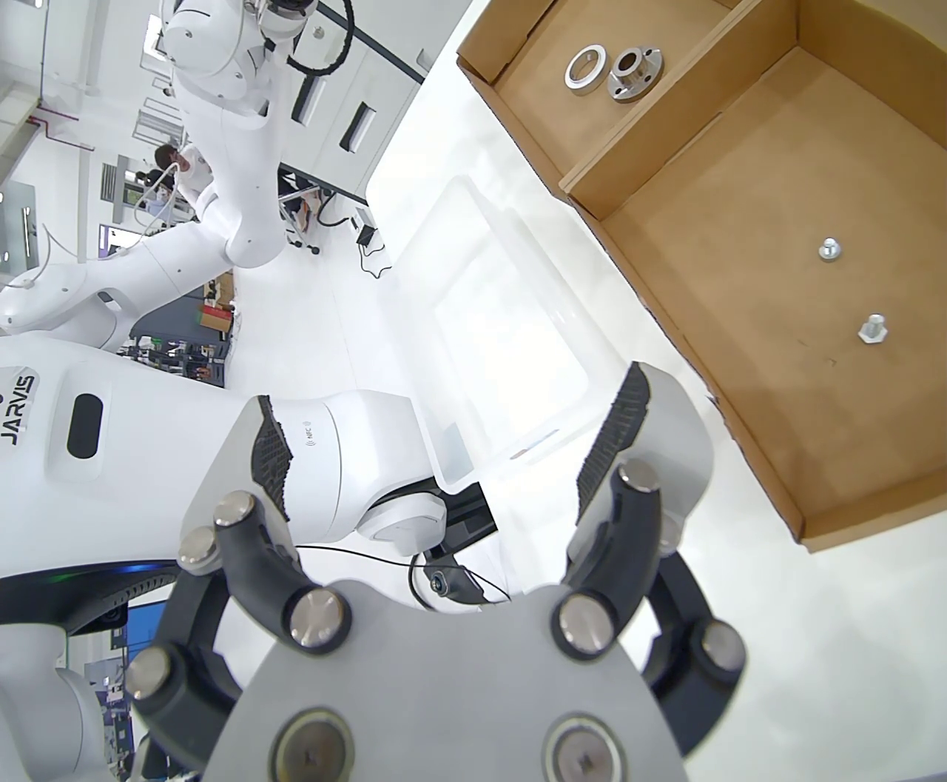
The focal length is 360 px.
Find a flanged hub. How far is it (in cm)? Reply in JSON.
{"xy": [635, 72], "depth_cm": 32.3}
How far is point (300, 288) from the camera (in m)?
2.941
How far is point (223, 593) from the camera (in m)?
0.073
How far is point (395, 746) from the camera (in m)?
0.045
